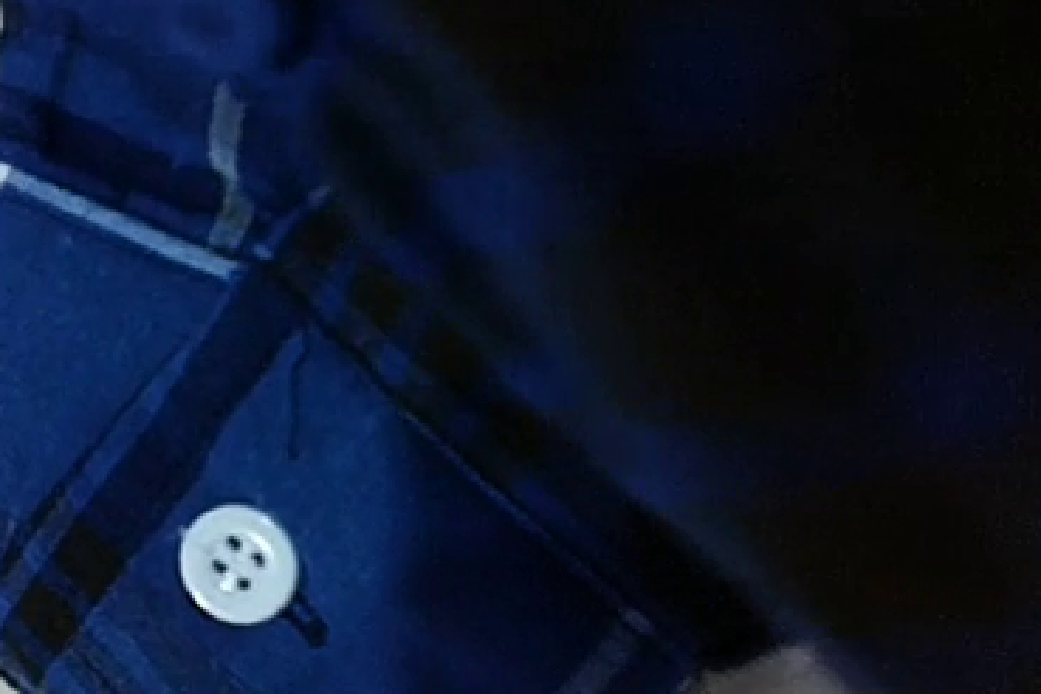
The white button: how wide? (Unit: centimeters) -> About 1.3cm.
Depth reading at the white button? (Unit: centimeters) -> About 9.7cm.
